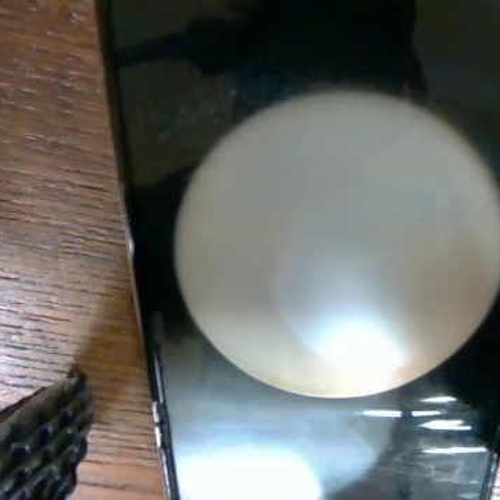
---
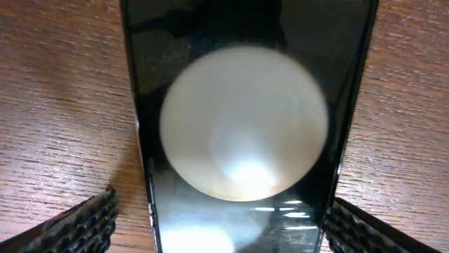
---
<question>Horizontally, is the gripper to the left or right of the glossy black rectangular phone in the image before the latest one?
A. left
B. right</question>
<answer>A. left</answer>
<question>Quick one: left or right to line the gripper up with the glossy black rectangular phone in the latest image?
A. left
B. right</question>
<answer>B. right</answer>
